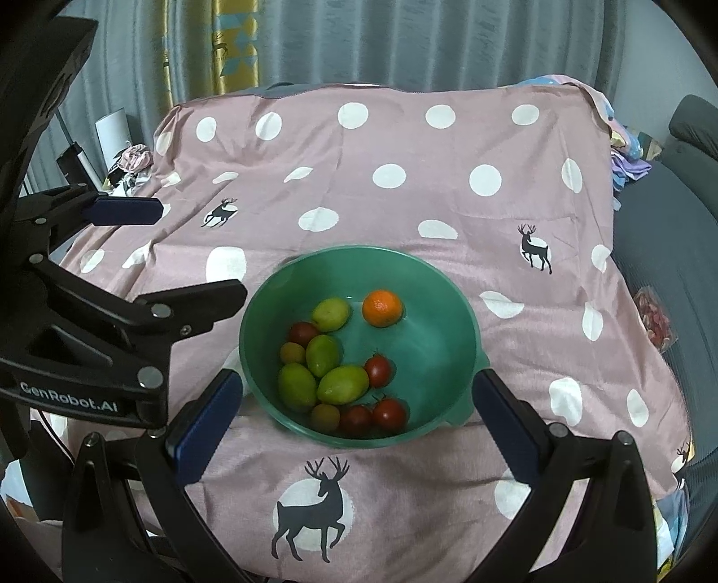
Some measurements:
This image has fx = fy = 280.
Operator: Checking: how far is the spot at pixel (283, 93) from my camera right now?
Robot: 54.0 cm
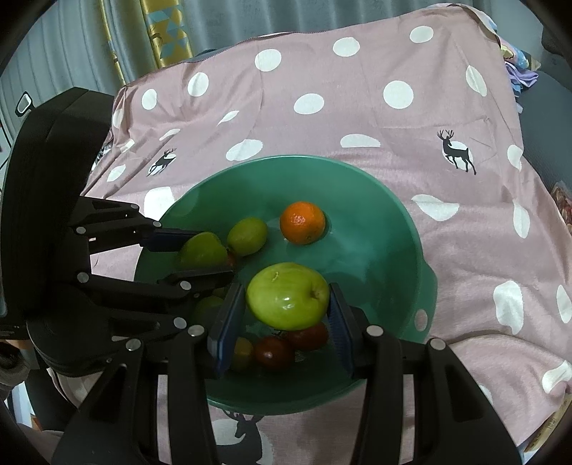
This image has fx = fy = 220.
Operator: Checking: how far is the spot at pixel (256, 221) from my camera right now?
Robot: 22.0 cm
